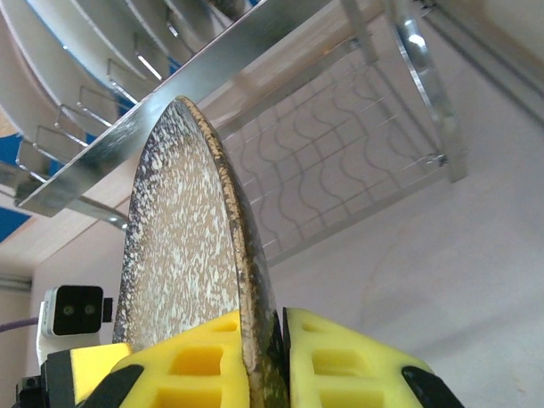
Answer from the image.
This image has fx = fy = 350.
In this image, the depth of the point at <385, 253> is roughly 487 mm.
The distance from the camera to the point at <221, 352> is 70 mm.
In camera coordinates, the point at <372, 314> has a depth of 469 mm.
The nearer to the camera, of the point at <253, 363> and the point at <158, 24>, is the point at <253, 363>.
